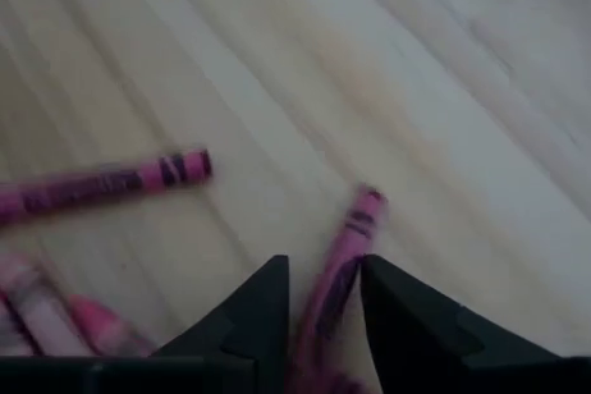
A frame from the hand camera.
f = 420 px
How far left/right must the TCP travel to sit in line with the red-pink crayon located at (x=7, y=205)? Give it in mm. Left by 83 mm
